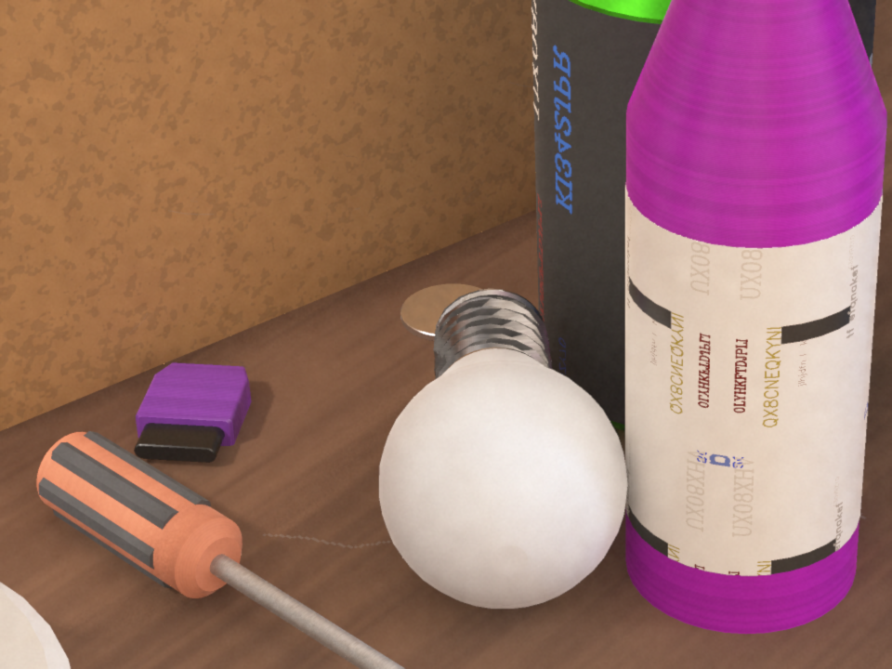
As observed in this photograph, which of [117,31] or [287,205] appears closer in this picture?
[117,31]

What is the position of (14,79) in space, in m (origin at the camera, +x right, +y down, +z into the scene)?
(-0.094, -0.055, 0.498)

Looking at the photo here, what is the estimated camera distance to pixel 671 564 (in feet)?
1.514

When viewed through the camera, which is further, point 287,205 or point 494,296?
point 287,205

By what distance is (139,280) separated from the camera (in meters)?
0.542

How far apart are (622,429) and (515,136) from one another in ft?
0.348

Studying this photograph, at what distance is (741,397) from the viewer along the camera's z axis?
43.3 cm

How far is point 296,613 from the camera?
1.497ft

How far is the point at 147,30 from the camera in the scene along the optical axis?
20.22 inches

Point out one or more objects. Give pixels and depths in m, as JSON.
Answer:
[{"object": "screwdriver", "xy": [170, 533], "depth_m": 0.471}, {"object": "bulb", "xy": [501, 464], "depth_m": 0.443}]

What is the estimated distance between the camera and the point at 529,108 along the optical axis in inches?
23.47

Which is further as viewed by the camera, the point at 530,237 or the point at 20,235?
the point at 530,237

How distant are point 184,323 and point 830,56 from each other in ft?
0.672

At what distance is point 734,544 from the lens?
0.452 m

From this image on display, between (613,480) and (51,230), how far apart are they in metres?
0.149

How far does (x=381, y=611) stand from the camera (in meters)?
0.474

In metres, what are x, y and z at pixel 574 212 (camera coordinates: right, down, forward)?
(0.028, -0.027, 0.499)
